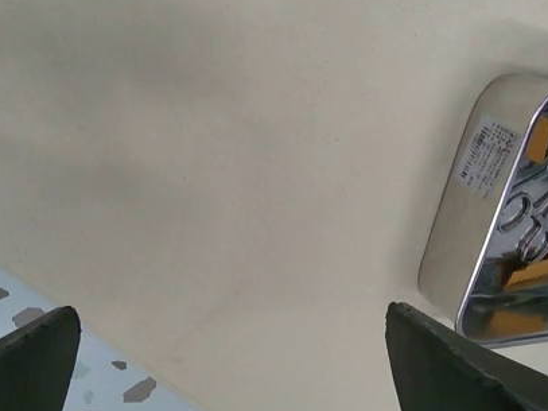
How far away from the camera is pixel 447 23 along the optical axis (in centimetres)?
26.7

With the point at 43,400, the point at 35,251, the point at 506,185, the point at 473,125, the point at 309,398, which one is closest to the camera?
the point at 43,400

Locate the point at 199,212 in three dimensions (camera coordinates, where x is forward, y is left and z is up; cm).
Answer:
(25.3, 3.6, -0.3)

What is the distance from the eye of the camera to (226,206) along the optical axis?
25.8 cm

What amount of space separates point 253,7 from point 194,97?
46 mm

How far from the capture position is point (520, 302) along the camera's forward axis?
1.210 ft

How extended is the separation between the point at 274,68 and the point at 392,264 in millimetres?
143

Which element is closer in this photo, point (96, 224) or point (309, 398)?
point (96, 224)

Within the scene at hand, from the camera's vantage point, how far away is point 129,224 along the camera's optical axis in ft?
0.791

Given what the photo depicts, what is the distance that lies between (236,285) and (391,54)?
0.141 m

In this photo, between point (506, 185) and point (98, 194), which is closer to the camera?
point (98, 194)

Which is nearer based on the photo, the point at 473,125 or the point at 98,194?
the point at 98,194

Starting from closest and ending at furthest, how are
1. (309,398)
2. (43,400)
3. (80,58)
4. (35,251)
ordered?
(43,400) → (80,58) → (35,251) → (309,398)

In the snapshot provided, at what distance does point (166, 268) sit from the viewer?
0.844 ft

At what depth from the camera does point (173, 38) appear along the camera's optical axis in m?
0.218

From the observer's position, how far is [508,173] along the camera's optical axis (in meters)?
0.269

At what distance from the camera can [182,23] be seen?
0.217m

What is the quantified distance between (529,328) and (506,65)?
0.540ft

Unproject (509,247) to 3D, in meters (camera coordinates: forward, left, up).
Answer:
(0.349, -0.156, -0.028)

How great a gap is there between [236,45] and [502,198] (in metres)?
0.156

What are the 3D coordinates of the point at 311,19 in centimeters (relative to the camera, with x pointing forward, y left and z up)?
(23.9, -1.7, 8.3)

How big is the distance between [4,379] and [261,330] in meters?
0.206

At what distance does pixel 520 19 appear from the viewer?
28.4 centimetres
